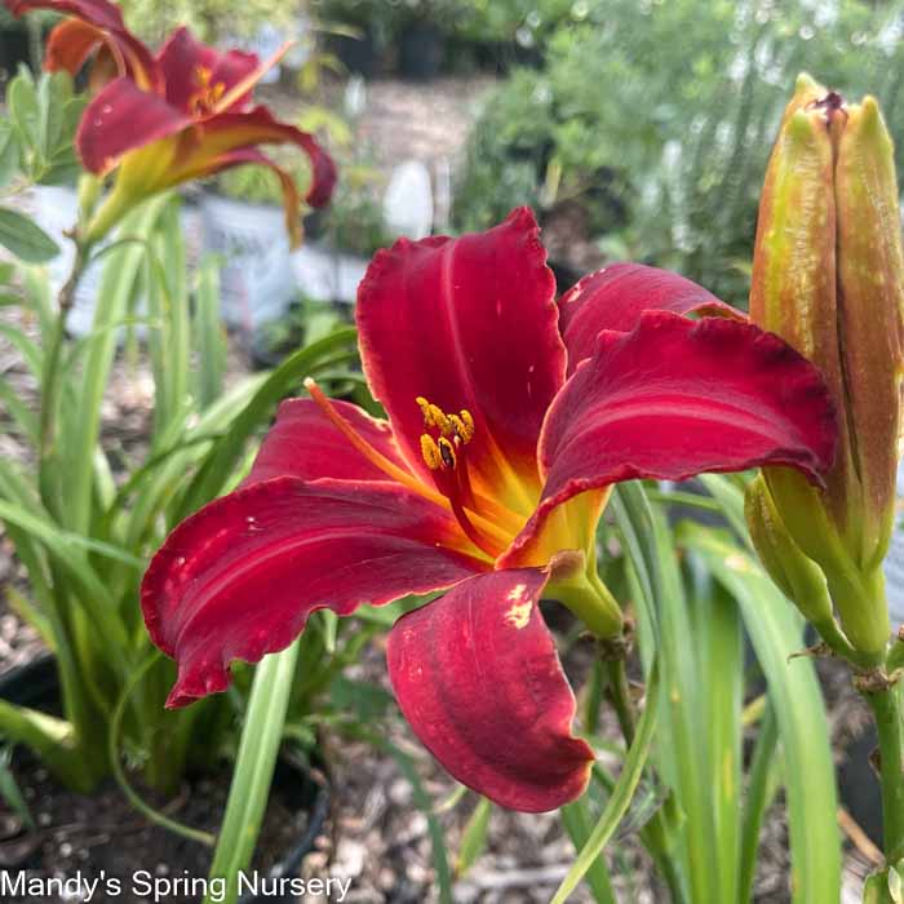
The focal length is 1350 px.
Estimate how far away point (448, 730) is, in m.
0.218
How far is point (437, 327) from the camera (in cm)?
27.2
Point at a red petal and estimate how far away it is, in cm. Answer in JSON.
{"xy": [288, 570], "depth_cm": 24.6}
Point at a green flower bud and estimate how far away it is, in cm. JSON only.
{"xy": [838, 335], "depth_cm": 21.7}
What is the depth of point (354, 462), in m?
0.278
